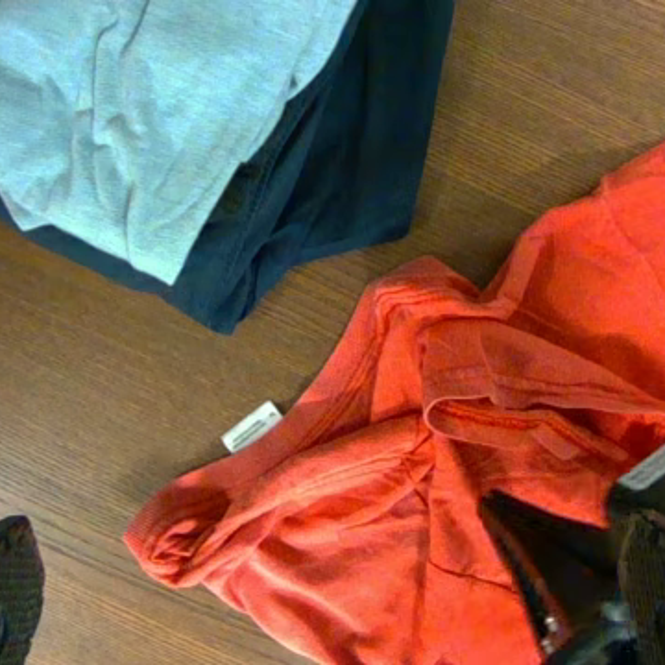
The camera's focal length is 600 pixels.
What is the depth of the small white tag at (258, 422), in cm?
31.8
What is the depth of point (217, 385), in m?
0.32
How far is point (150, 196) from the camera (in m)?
0.24
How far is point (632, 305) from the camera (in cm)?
30.2
